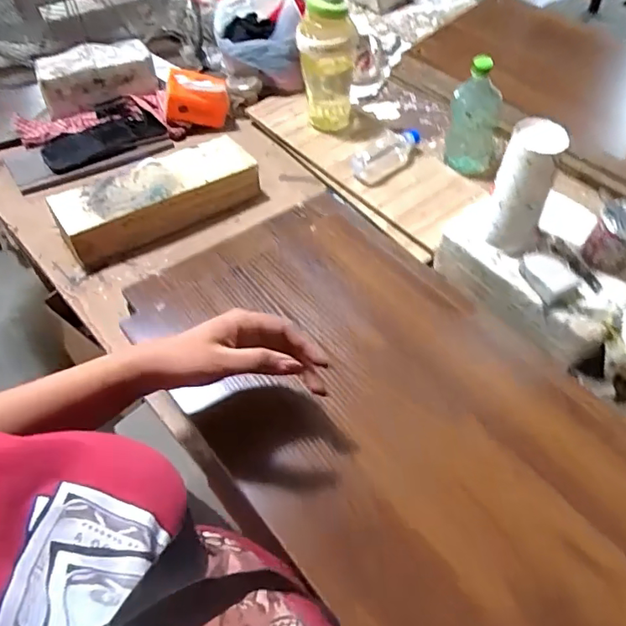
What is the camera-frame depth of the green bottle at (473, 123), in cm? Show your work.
Edges: (483, 54), (466, 176)
Actual size across the line of sight ≈ 21.6 cm
Size in pixels = √((483 − 466)² + (176 − 54)²) = 123 px
Focal length ≈ 540 px
Distance = focal length × actual size / size in pixels = 540 × 21.6 / 123 = 94.8 cm
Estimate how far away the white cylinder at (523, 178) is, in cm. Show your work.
Edges: (547, 118), (503, 252)
Actual size across the line of sight ≈ 19.5 cm
Size in pixels = √((547 − 503)² + (252 − 118)²) = 141 px
Distance = focal length × actual size / size in pixels = 540 × 19.5 / 141 = 74.7 cm
